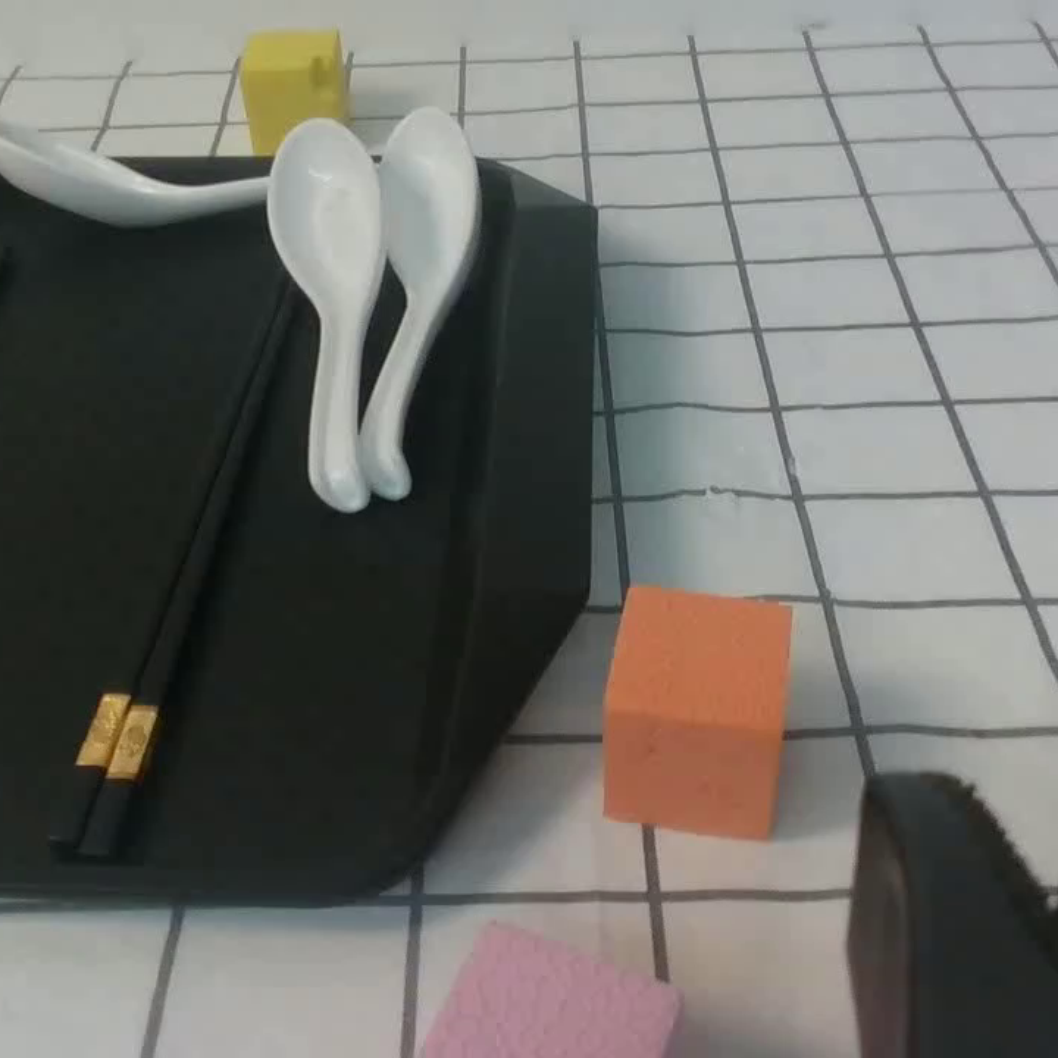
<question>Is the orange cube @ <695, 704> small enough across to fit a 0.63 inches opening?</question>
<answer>no</answer>
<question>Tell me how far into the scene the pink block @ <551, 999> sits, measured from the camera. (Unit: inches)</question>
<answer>I'd estimate 8.9 inches.</answer>
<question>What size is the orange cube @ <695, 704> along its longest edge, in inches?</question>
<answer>It's about 2.0 inches long.</answer>
